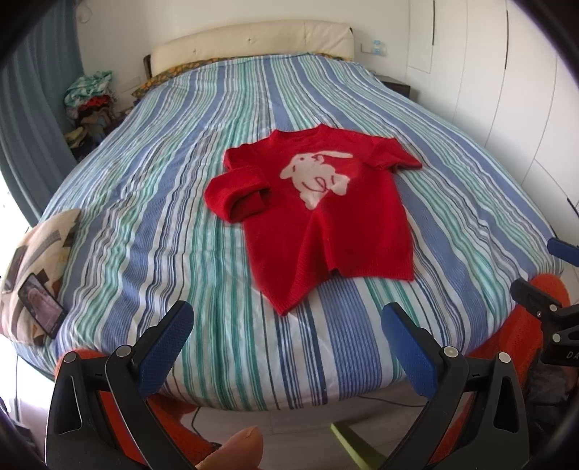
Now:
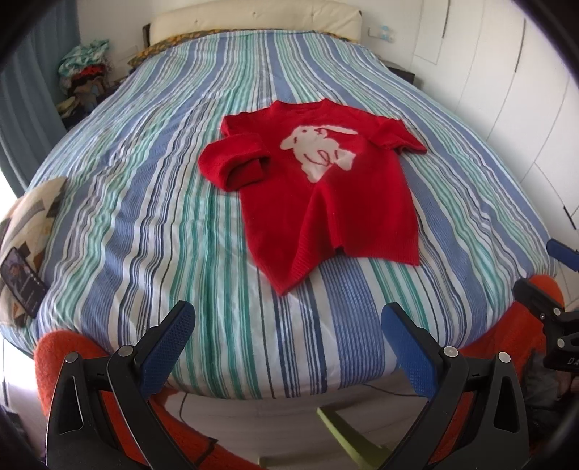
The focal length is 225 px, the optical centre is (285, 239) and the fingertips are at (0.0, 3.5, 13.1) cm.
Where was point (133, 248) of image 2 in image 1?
[148, 277]
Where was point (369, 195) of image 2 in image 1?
[363, 217]
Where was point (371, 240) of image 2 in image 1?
[366, 260]
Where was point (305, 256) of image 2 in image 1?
[303, 279]
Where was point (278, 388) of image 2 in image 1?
[281, 399]
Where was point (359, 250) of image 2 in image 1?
[354, 270]
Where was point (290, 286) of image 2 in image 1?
[289, 306]
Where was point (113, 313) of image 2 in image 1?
[131, 335]
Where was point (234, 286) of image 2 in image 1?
[240, 309]
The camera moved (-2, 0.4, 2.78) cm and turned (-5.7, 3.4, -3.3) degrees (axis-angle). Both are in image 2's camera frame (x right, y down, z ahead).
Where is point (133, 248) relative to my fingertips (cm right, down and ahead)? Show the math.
Match in image 1: (148, 277)
Lens distortion: too large to triangulate
Estimated depth ≈ 27.5 cm
Right of the camera ≈ -22.4 cm
Down from the camera ≈ 1.3 cm
Offset = (right, down, depth) − fingertips = (-22.4, 1.3, 27.5) − (0.0, 3.5, 13.1) = (-22.4, -2.2, 14.4) cm
Between the fingers? no
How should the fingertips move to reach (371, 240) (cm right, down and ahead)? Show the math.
Match in image 1: (366, 260)
Lens distortion: small
With the camera's turn undone = (366, 260) rotated by (5.7, -3.4, 3.3) degrees = (350, 242)
Shift in x = 350 − 371 = -21 px
Pixels from centre = 350 − 285 = 65 px
Depth = (focal length × move right − pixels from centre × move ahead) ÷ shift = (225 × (-2) − 65 × 2.78) ÷ (-21) = (-450 − 180.7) ÷ (-21) = -630.7 ÷ (-21) = 30.0 cm
Right of the camera ≈ 12.1 cm
Down from the camera ≈ 0.1 cm
Offset = (right, down, depth) − fingertips = (12.1, 0.1, 30.0) − (0.0, 3.5, 13.1) = (12.1, -3.4, 16.9) cm
Between the fingers? no
